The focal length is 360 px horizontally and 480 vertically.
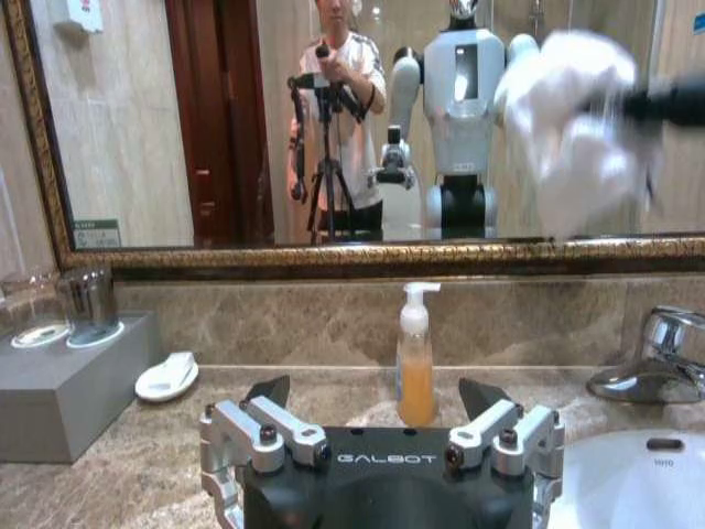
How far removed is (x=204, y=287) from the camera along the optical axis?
60.7 cm

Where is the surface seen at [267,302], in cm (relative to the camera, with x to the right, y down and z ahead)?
(-14.9, 4.2, 59.9)

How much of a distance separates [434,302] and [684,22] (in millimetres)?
1874

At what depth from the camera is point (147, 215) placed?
1.004 m

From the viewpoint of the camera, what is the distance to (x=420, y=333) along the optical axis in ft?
1.565

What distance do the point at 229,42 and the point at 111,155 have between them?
1102 mm

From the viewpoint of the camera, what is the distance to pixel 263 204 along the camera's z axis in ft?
6.544

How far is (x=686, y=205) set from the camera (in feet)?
5.182

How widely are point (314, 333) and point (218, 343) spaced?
6.75 inches

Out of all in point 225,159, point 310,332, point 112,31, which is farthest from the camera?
point 225,159

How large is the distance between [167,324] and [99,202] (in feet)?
1.264

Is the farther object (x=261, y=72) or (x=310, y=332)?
(x=261, y=72)

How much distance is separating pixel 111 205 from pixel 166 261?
1.370 feet

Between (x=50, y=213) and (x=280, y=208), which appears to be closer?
(x=50, y=213)

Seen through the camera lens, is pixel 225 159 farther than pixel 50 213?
Yes

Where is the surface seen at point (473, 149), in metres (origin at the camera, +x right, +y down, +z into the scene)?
(0.317, -0.244, 0.977)

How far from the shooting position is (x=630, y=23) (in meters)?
1.926

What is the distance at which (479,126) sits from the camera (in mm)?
958

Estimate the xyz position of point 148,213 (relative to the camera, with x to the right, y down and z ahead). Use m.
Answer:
(-0.588, -0.117, 1.009)

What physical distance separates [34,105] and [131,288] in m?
0.294

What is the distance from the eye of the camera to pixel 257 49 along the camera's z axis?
179.4cm

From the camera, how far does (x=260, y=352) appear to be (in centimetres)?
62.0

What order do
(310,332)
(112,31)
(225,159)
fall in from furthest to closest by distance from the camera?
(225,159), (112,31), (310,332)
